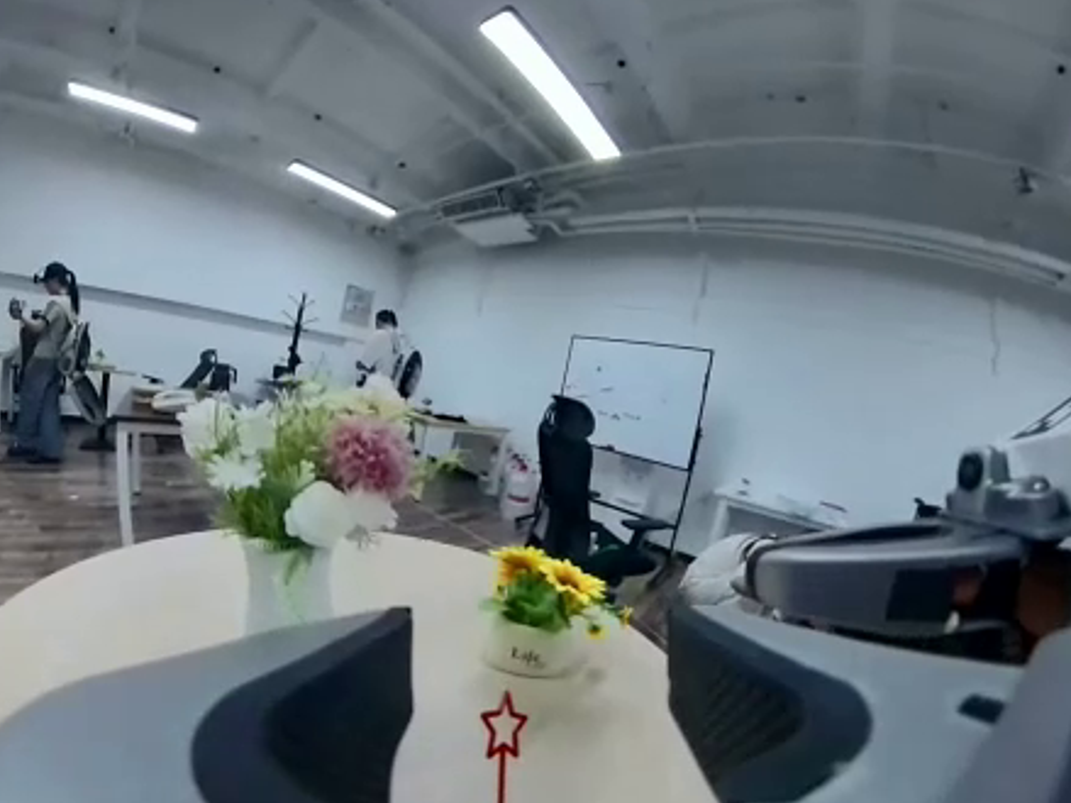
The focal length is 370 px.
Before I do anything, I need to know how wide the whiteboard at (645, 391) is. The width of the whiteboard at (645, 391) is 1.10 metres.
What distance is the whiteboard at (645, 391) from the camera at? In camera coordinates, the whiteboard at (645, 391) has a depth of 2.68 metres.
